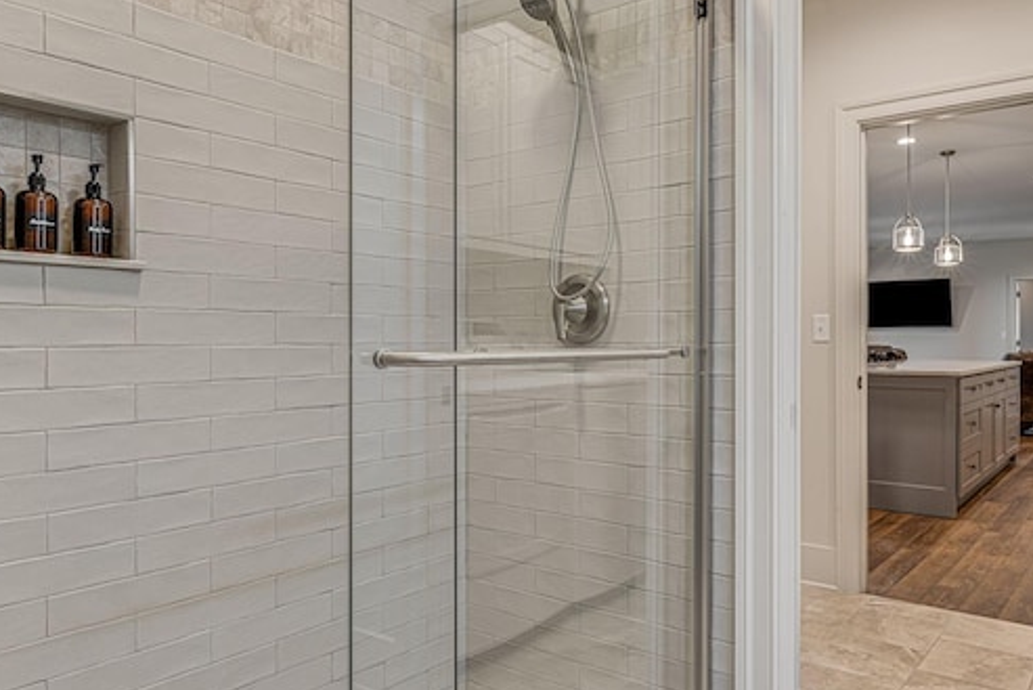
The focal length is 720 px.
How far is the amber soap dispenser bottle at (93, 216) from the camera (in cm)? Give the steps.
Opposite edges: (93, 163), (92, 256)
True size ≈ 19.0 cm
Size in the image = √((93 - 92)² + (256 - 163)²) = 93 px
Distance = focal length × true size / size in the image = 720 × 19.0 / 93 = 147.1 cm
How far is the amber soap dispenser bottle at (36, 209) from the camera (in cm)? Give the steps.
Opposite edges: (36, 153), (36, 252)
True size ≈ 19.1 cm
Size in the image = 252 - 153 = 99 px
Distance = focal length × true size / size in the image = 720 × 19.1 / 99 = 138.9 cm
